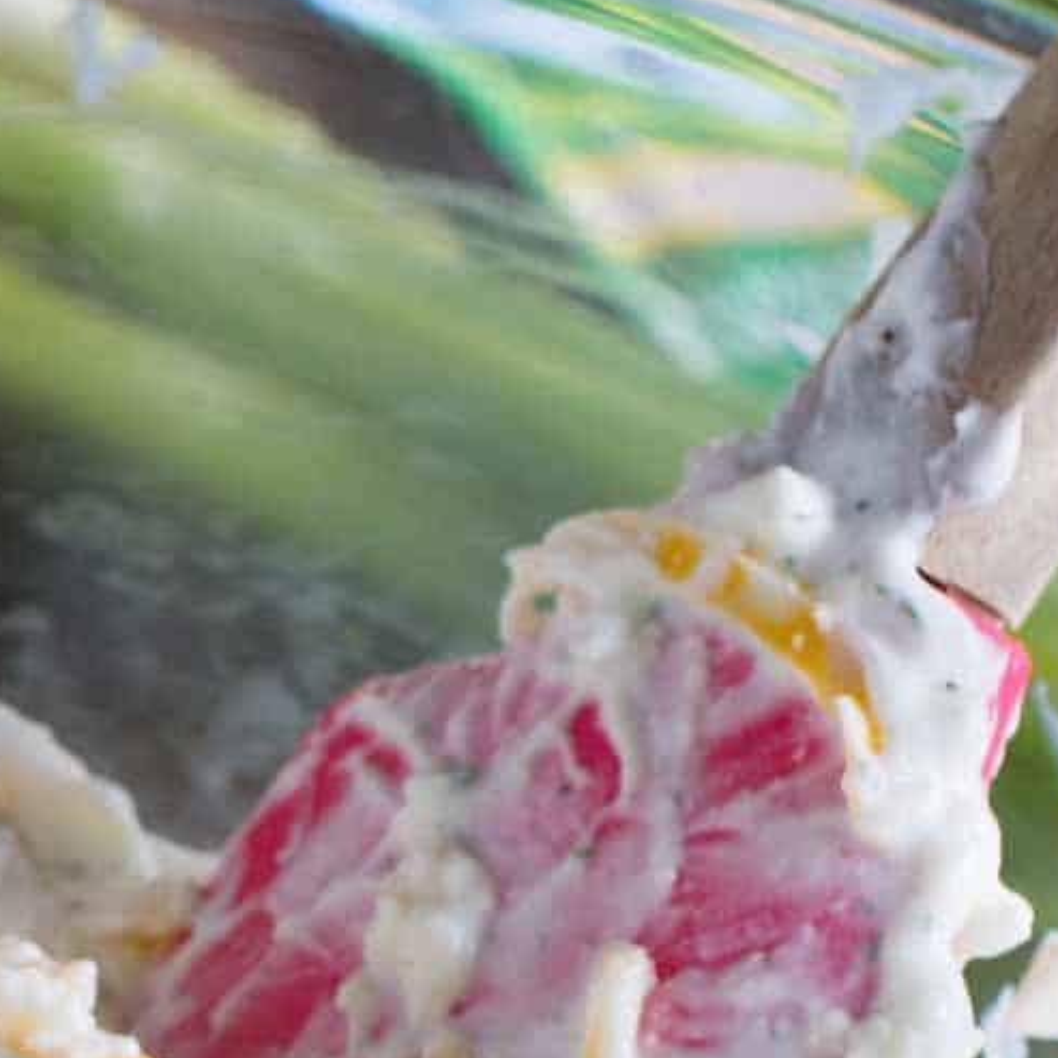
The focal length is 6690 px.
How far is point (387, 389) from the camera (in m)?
0.63
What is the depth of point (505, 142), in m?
0.62
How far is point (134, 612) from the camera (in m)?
0.64
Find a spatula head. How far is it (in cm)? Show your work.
Location: (589, 863)
Edges: (196, 919), (921, 880)
Apparent size = √((921 − 196)² + (919 − 880)²) = 726 px
Real size ≈ 6.0 cm
Depth = focal length × real size / apparent size = 6690 × 6.0 / 726 = 55.3 cm
